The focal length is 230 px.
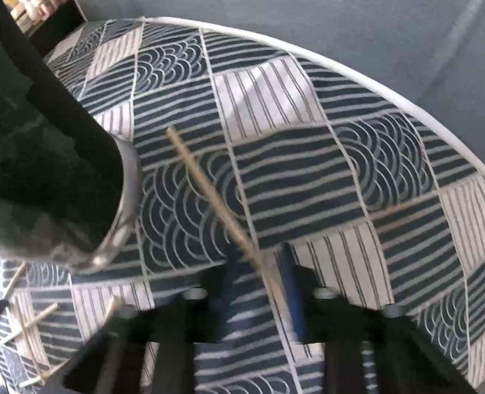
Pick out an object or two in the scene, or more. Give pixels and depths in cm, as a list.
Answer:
- single slanted chopstick [211, 193]: 14.2 cm

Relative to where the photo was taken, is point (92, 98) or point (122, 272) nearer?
point (122, 272)

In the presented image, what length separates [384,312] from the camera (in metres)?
0.066

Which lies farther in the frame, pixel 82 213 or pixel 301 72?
pixel 301 72

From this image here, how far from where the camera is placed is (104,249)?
0.129 m

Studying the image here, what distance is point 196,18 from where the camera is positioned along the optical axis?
0.196 m

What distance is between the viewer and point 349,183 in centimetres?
13.6

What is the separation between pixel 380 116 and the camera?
0.488 feet

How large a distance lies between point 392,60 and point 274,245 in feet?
0.537

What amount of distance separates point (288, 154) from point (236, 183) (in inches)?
1.54

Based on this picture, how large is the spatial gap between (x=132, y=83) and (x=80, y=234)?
0.501 ft

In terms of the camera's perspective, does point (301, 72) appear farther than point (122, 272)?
Yes

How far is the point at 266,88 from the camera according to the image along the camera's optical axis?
164 millimetres

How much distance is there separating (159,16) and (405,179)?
0.329 m

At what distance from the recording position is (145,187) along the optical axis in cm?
14.7

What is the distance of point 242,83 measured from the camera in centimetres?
16.7

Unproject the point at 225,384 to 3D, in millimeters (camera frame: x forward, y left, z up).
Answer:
(105, 12, -116)

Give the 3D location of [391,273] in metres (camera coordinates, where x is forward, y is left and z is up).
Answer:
(0.116, -0.094, -0.049)
